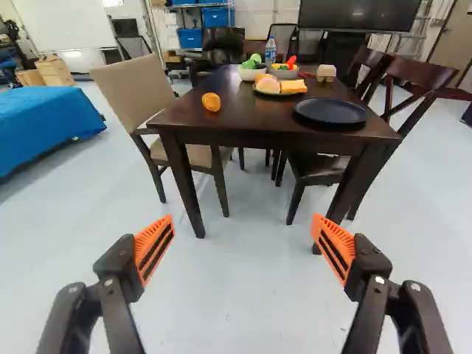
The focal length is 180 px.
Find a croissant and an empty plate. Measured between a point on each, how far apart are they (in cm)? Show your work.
Croissant: pixel (212, 102), depth ≈ 63.5 cm
Empty plate: pixel (331, 111), depth ≈ 63.2 cm
Difference in the image plane ≈ 43.0 cm
Depth difference = 63.5 - 63.2 = 0.3 cm
Total distance = √(difference in the image plane² + depth difference²) = √(43.0² + 0.3²) = 43.0 cm
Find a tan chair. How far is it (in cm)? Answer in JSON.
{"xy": [121, 88], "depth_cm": 78.5}
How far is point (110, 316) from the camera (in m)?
0.09
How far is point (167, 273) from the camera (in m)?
0.90
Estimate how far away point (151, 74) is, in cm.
93.8
